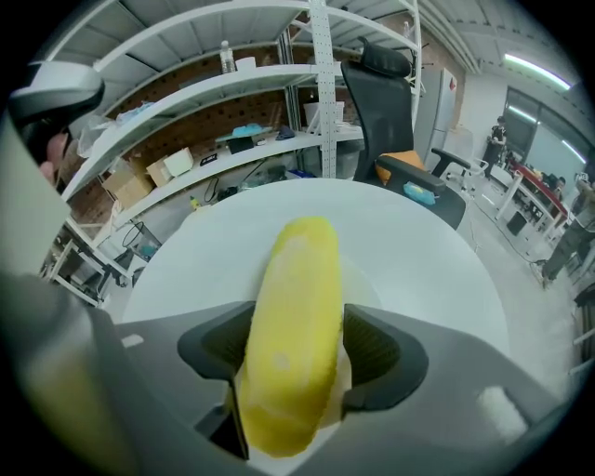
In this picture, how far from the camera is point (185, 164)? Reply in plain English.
The camera's distance to point (185, 164) comes out to 61.4 cm.

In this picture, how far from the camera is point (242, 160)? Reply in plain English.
The camera's distance to point (242, 160) comes out to 68.0 cm.

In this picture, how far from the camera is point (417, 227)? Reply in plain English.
The camera's distance to point (417, 227) comes out to 15.8 cm.

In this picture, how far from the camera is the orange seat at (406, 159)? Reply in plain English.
The camera's distance to the orange seat at (406, 159) comes out to 56.9 cm.

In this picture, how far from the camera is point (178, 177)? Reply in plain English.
The camera's distance to point (178, 177) comes out to 63.6 cm.

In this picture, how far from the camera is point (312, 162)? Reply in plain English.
The camera's distance to point (312, 162) comes out to 137.3 cm.

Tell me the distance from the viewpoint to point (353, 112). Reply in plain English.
From the lens, point (353, 112) is about 118.2 cm away.

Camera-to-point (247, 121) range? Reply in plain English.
Point (247, 121) appears at a camera distance of 98.1 cm.

